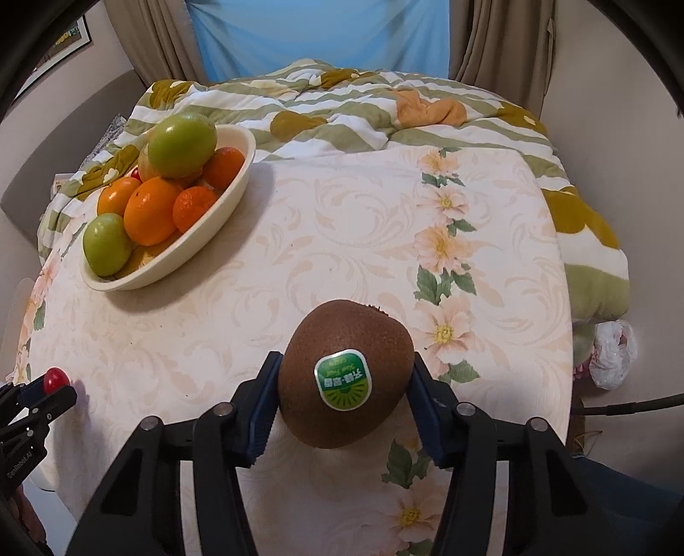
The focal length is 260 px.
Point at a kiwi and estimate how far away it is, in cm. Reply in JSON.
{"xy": [347, 362], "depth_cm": 8.5}
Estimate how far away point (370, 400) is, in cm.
8.5
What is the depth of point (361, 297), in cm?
14.7
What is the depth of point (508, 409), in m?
0.105
